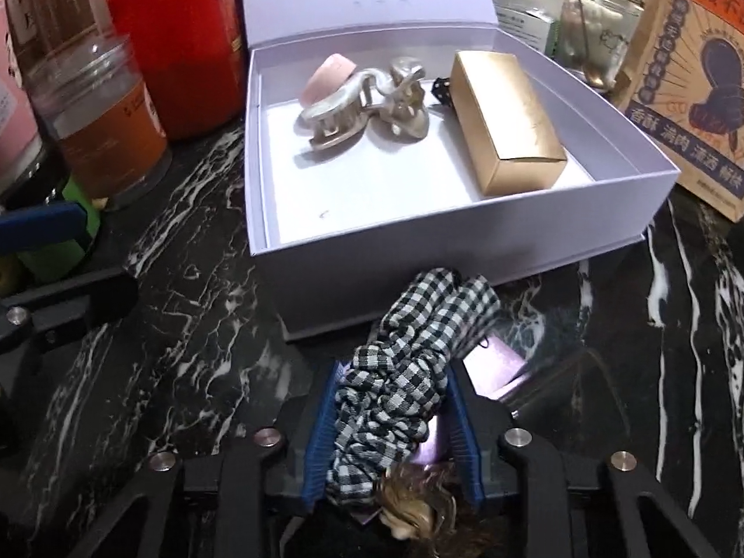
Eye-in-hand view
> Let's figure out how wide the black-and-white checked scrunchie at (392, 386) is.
3.1cm
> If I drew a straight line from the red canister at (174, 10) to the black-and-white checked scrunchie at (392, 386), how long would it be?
26.9cm
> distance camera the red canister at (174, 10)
16.3cm
